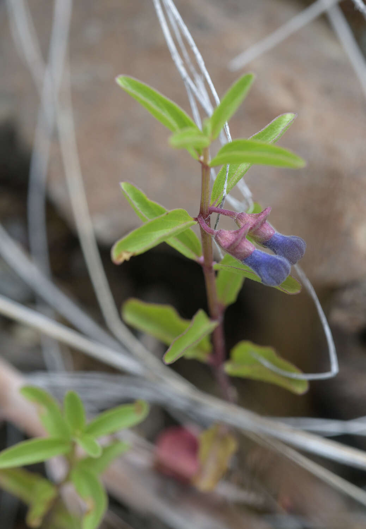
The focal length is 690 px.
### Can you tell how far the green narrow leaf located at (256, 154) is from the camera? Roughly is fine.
The camera is 10 cm from the green narrow leaf located at (256, 154).

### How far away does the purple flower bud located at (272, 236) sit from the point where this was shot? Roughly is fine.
Its depth is about 12 cm.

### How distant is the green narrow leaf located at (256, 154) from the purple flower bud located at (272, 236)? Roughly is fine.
My estimate is 2 cm.

